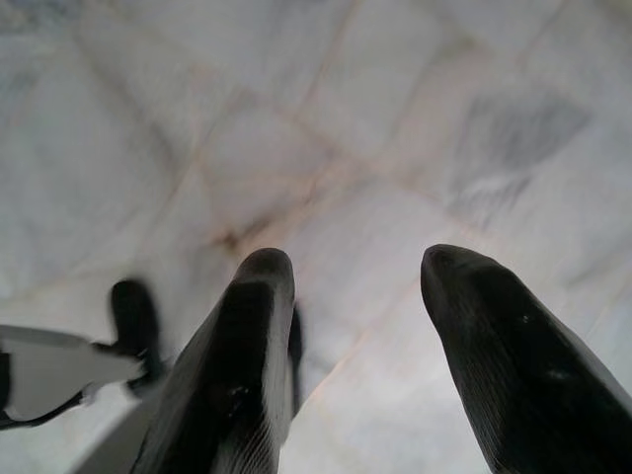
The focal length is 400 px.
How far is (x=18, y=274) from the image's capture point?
0.69m

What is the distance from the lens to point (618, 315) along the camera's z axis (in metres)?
0.62

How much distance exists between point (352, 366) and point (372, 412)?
8.1 centimetres

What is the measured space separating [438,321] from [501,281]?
2.1 cm

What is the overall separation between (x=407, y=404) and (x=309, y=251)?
0.29 metres

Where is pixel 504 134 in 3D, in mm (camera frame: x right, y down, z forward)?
(297, -159, 629)

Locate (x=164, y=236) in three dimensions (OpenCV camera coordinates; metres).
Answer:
(-0.254, 0.002, 0.669)

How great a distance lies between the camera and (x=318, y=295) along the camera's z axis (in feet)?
2.13

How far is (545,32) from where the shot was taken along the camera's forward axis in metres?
0.62

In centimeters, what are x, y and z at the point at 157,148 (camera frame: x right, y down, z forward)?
(-26.6, -14.6, 66.8)

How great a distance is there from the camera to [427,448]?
642 millimetres

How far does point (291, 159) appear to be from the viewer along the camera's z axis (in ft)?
2.14

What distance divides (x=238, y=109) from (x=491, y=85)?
0.41 m

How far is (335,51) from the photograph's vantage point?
644 mm

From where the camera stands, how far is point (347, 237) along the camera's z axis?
0.65 m

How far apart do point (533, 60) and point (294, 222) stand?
1.497 ft

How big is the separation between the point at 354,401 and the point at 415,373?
4.29 inches

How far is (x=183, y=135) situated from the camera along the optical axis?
2.180 feet
